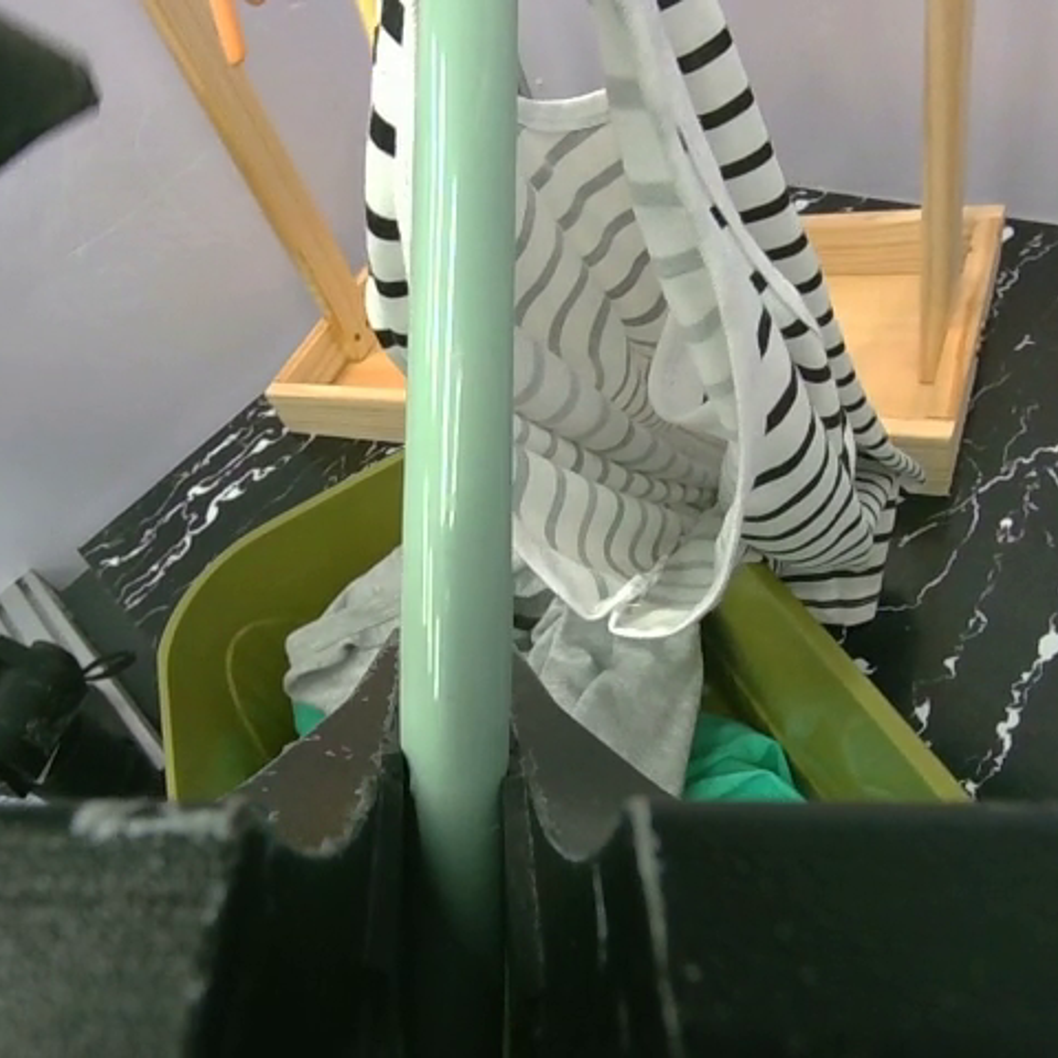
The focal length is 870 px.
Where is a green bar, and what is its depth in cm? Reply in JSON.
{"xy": [463, 148], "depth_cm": 8.9}
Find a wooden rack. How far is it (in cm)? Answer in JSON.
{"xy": [327, 386], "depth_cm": 77.2}
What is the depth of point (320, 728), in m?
0.099
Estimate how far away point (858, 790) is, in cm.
34.2
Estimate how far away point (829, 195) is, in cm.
78.1
